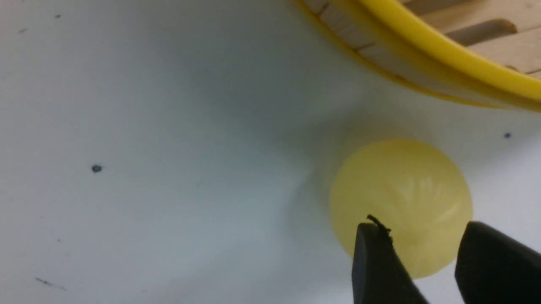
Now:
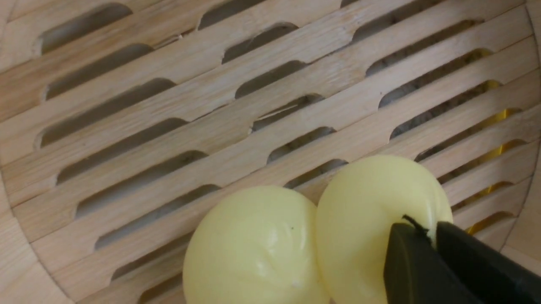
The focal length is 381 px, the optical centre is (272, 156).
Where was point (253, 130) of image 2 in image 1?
out of view
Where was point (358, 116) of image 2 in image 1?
out of view
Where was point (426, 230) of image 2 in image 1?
on the gripper
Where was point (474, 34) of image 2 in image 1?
out of view
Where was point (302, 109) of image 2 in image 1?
out of view
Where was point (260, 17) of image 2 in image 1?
out of view
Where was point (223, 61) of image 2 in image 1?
out of view
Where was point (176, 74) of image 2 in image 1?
out of view
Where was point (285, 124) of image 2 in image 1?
out of view
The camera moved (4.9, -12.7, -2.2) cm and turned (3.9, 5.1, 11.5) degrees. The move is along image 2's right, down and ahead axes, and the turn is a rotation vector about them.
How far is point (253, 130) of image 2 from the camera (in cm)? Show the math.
Same point in image 1: out of view, so can't triangulate
Depth ≈ 14.7 cm
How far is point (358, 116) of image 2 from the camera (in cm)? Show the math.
Same point in image 1: out of view, so can't triangulate
Depth ≈ 15.3 cm
